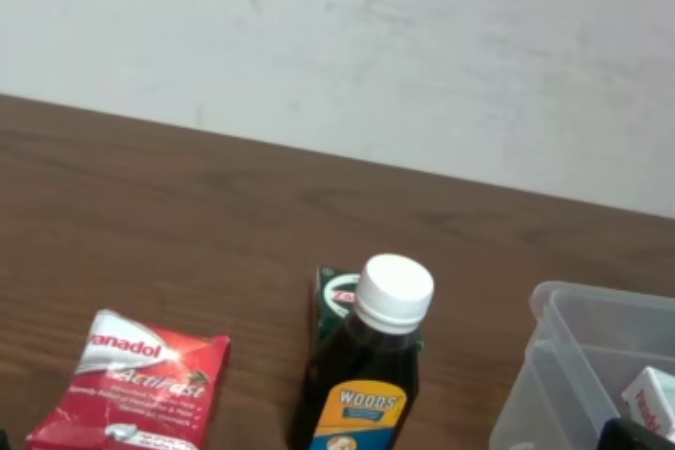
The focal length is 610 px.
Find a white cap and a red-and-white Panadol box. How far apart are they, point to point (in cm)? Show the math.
White cap: at (394, 287), depth ≈ 24.5 cm
Red-and-white Panadol box: at (117, 443), depth ≈ 24.5 cm
Gap across the image ≈ 12.8 cm
Depth gap = 24.5 - 24.5 = 0.0 cm
Total distance = sqrt(gap across the image^2 + depth gap^2) = sqrt(12.8^2 + 0.0^2) = 12.8 cm
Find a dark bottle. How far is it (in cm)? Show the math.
Position in the image: (362, 370)
Opposite edges: (319, 344), (416, 389)
Span in pixels = sqrt((416 - 319)^2 + (389 - 344)^2) = 107 px
Real span ≈ 4.7 cm
Distance from the camera = focal length * real span / span in pixels = 610 * 4.7 / 107 = 26.8 cm
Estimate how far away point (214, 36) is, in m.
0.550
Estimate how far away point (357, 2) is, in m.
0.532
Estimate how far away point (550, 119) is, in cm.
58.8
